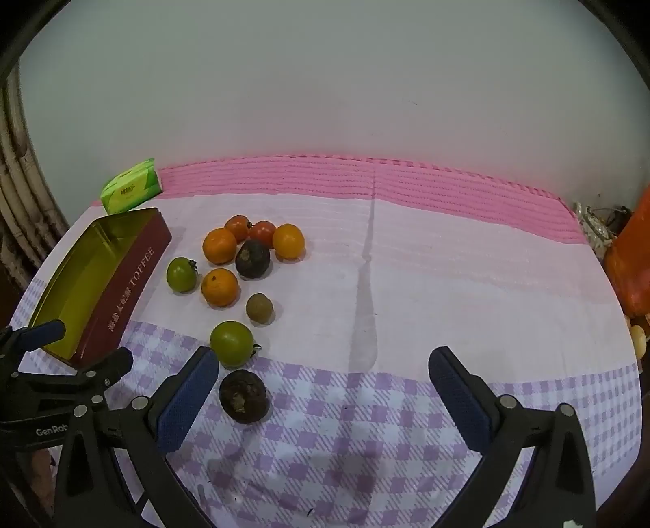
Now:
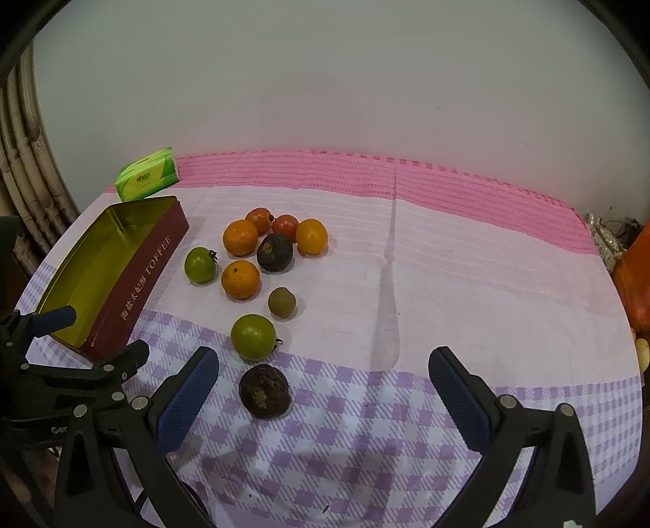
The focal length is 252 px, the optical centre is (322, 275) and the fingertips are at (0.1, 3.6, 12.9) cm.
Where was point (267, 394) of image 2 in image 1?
[245, 399]
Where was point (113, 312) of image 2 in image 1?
[100, 323]
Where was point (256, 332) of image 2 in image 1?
[233, 339]
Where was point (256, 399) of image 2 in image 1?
[234, 404]
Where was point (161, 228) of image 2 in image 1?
[144, 240]
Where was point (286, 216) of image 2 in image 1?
[263, 222]
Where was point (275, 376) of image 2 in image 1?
[252, 381]
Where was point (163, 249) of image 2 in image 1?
[147, 260]
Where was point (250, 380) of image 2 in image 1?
[228, 386]
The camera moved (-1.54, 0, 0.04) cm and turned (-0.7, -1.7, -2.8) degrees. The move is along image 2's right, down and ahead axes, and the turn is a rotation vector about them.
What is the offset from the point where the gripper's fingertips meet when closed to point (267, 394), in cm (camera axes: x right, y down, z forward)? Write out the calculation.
Match in image 1: (245, 399)
Lens distortion: too large to triangulate
Estimated depth ≈ 15.5 cm
Right of the camera ≈ -3.8 cm
Down from the camera ≈ 8.1 cm
From the fingertips = (right, down, depth) − fingertips = (-3.8, 8.1, 15.5) − (0.1, 3.6, 12.9) = (-3.9, 4.5, 2.6) cm
Between the fingers? no
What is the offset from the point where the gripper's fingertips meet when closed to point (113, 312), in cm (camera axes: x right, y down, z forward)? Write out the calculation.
Match in image 1: (100, 323)
Lens distortion: too large to triangulate
Estimated depth ≈ 18.1 cm
Right of the camera ≈ -20.6 cm
Down from the camera ≈ 3.6 cm
From the fingertips = (right, down, depth) − fingertips = (-20.6, 3.6, 18.1) − (0.1, 3.6, 12.9) = (-20.7, 0.0, 5.2) cm
Between the fingers? no
